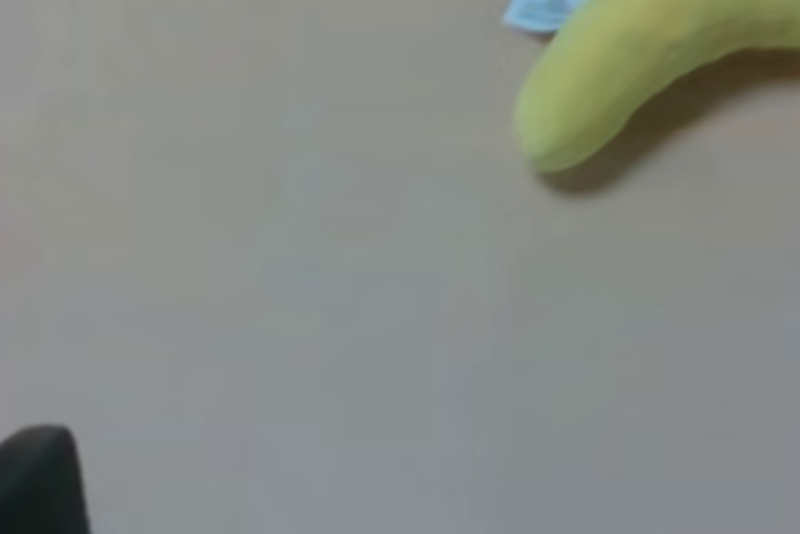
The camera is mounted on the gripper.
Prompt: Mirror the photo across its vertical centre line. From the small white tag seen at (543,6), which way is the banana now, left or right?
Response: left

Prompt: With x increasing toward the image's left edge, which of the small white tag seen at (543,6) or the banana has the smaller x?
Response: the banana

